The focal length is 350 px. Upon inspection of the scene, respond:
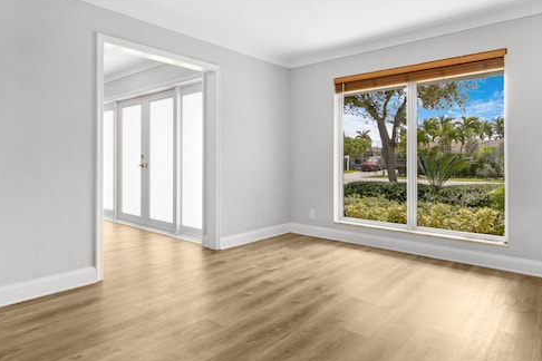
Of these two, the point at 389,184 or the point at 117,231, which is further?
the point at 117,231

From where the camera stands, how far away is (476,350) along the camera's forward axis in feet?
6.58

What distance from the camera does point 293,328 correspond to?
229 centimetres

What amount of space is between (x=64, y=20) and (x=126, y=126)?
3298 millimetres

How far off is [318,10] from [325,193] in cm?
233

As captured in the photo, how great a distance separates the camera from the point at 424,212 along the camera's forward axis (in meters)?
4.10

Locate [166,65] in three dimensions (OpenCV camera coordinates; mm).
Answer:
(-1456, -1621, 4891)

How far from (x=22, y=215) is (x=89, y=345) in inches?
49.6

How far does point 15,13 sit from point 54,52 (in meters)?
0.35

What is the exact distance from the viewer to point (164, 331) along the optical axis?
88.1 inches

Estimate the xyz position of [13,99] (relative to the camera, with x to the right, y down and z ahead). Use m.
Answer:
(-1.92, -0.61, 2.62)

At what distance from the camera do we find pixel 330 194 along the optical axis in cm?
475

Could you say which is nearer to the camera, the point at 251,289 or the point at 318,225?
the point at 251,289

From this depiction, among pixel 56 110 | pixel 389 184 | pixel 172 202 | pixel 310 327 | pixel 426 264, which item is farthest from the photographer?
pixel 172 202

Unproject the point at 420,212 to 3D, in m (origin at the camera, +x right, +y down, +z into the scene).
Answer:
(1.76, 0.37, 4.13)

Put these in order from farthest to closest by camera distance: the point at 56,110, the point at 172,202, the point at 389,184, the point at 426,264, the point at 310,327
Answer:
the point at 172,202, the point at 389,184, the point at 426,264, the point at 56,110, the point at 310,327

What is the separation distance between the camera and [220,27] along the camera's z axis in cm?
384

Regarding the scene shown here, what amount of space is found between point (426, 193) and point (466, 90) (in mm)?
1200

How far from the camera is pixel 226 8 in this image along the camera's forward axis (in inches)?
132

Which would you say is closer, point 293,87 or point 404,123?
point 404,123

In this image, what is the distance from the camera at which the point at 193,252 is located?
4.15 metres

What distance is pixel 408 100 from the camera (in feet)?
13.5

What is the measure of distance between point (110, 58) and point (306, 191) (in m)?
3.35
